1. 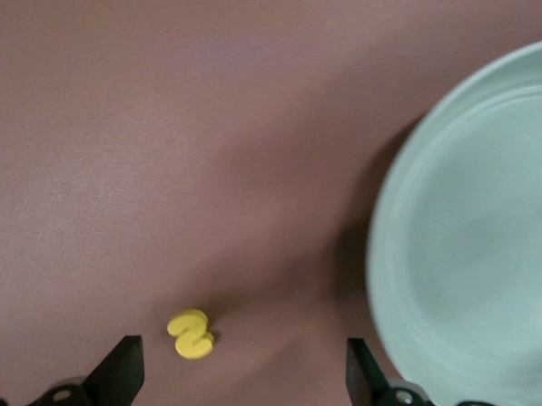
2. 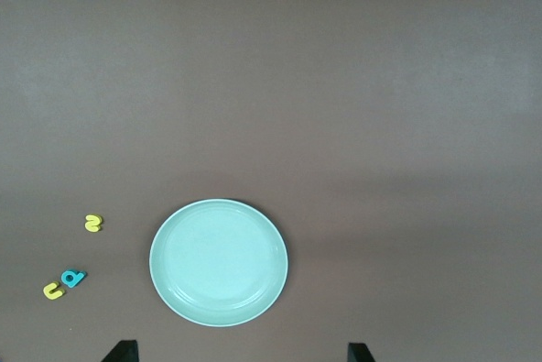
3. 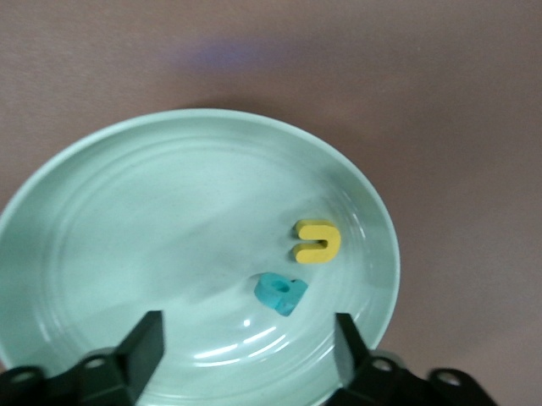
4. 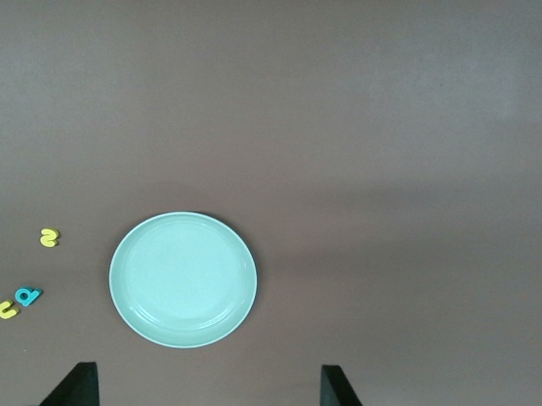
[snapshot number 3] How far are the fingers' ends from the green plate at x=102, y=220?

About 0.089 m.

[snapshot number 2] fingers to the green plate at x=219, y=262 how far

About 0.373 m.

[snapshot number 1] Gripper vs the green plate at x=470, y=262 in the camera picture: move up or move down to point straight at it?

Up.

